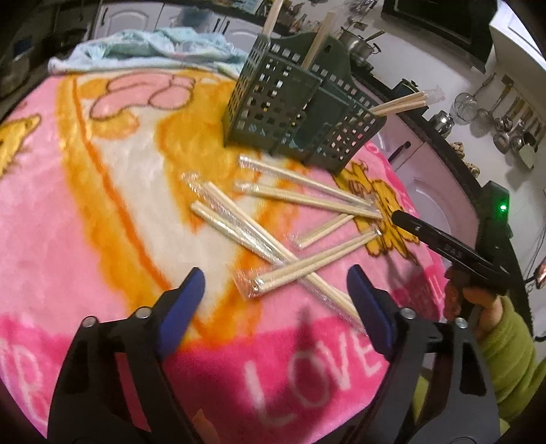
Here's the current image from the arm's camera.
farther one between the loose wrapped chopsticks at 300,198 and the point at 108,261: The loose wrapped chopsticks at 300,198
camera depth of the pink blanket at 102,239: 102 mm
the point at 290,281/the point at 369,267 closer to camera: The point at 290,281
